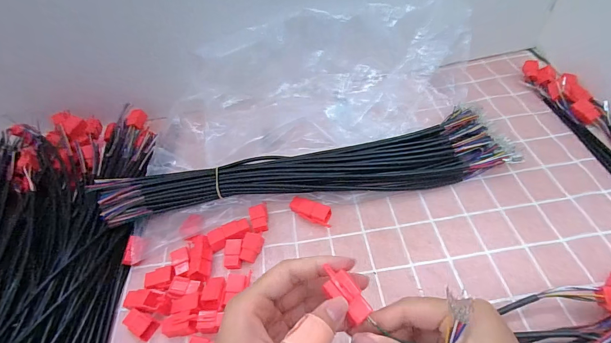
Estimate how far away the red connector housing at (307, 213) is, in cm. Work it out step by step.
Edge pixels: (289, 204), (330, 217)
Physical size ≈ 5.2 cm
Size in pixels = sqrt((330 - 289)^2 + (217 - 204)^2) = 43 px
Focal length ≈ 320 px
Depth = focal length * physical size / size in pixels = 320 * 5.2 / 43 = 38.7 cm
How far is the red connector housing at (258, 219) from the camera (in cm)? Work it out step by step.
Edge pixels: (256, 205), (261, 232)
Physical size ≈ 3.4 cm
Size in pixels = sqrt((261 - 256)^2 + (232 - 205)^2) = 27 px
Depth = focal length * physical size / size in pixels = 320 * 3.4 / 27 = 40.3 cm
